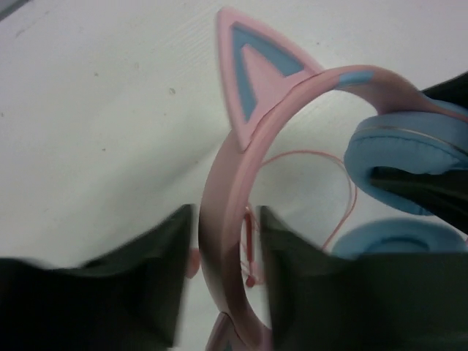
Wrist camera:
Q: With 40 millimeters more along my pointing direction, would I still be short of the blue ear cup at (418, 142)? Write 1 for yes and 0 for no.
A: 0
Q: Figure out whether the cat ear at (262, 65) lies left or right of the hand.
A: Easy: right.
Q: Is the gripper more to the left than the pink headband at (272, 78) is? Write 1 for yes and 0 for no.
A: 1
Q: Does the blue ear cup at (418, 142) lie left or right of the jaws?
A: My answer: right.
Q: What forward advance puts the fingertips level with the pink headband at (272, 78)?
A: 26 millimeters forward.
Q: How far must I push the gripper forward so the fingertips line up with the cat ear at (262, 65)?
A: Something like 29 millimeters.
